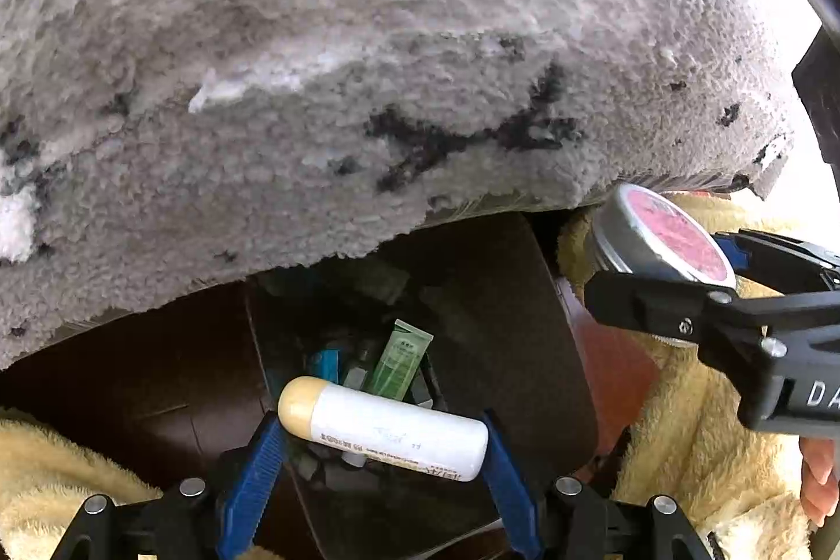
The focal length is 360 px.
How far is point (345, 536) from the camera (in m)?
0.29
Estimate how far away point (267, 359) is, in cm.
17.6
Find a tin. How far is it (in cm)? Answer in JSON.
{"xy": [665, 237], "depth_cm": 9.2}
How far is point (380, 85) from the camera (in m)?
0.08
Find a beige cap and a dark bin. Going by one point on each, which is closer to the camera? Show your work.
Beige cap: pixel (301, 406), depth ≈ 10.6 cm
Dark bin: pixel (503, 324), depth ≈ 23.2 cm
Depths: 10.6 < 23.2
Answer: beige cap
